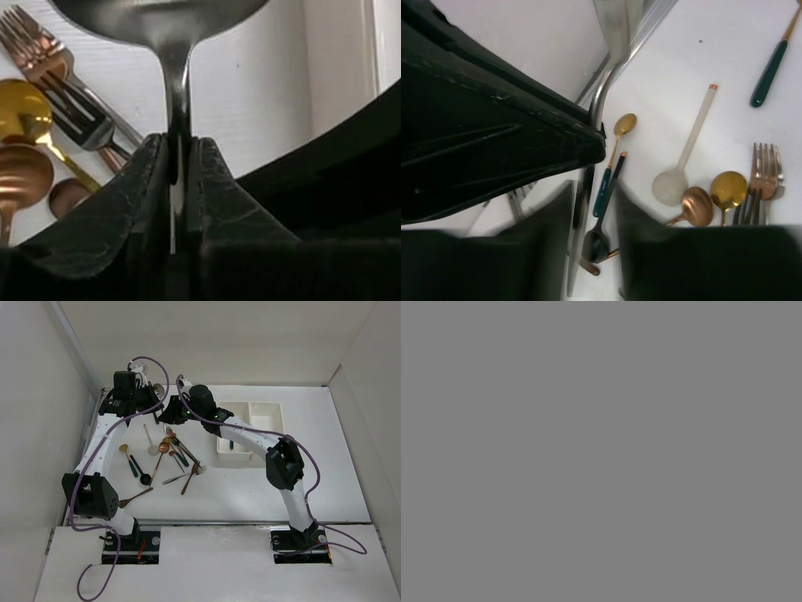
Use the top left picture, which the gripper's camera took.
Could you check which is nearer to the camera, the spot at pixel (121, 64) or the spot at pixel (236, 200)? The spot at pixel (236, 200)
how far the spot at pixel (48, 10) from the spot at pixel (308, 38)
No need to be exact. 21 centimetres
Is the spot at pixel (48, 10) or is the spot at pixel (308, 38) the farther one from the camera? The spot at pixel (308, 38)
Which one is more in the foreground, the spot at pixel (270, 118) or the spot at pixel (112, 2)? The spot at pixel (112, 2)
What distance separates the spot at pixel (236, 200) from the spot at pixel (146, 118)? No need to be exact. 31 centimetres
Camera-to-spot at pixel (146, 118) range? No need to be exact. 40 centimetres
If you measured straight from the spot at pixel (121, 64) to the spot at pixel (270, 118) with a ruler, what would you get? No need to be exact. 13 centimetres
